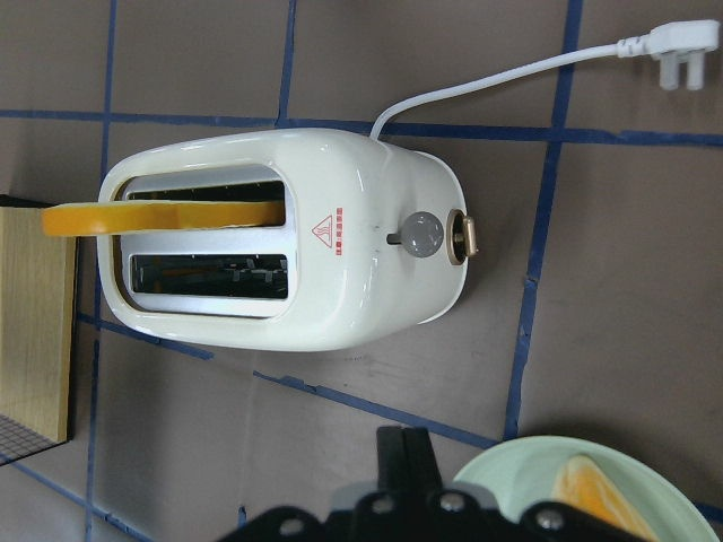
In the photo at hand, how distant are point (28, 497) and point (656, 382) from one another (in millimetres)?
783

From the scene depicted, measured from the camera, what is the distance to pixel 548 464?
0.379 m

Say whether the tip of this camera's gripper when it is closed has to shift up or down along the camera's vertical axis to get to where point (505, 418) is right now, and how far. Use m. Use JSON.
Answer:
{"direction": "down", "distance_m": 0.055}

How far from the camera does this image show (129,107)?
0.572 meters

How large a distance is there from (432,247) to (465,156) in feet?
0.521

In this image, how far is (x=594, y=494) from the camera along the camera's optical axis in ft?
1.121

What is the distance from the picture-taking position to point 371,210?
0.268 metres

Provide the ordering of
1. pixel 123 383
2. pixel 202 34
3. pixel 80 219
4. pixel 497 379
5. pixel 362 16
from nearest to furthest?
pixel 80 219 < pixel 497 379 < pixel 362 16 < pixel 202 34 < pixel 123 383

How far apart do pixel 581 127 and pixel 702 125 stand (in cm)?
7.2

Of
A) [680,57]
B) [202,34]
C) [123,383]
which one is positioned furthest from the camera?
[123,383]

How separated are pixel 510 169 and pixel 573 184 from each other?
0.151ft

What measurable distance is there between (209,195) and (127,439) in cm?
41.1

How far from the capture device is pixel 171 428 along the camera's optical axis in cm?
56.8

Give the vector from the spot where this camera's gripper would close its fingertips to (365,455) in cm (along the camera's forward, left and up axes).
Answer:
(29.8, 1.3, -10.5)

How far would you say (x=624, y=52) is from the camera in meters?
0.339

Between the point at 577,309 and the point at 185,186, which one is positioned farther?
the point at 577,309

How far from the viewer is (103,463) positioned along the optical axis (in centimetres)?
62.6

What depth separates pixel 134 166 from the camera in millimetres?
337

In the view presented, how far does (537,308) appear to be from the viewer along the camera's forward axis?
0.384 m

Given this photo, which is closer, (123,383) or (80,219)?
(80,219)

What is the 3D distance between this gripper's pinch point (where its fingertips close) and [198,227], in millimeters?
172

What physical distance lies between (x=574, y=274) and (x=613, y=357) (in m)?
0.063

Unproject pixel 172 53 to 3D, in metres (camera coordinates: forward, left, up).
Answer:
(0.538, 0.202, 0.221)

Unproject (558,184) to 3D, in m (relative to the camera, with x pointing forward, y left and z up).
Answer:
(0.372, -0.136, 0.059)

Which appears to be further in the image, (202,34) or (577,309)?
(202,34)

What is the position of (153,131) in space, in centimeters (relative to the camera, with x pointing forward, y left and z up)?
(55.7, 23.0, 14.5)

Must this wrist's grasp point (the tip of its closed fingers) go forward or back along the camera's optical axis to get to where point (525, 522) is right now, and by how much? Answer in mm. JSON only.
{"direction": "back", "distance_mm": 54}
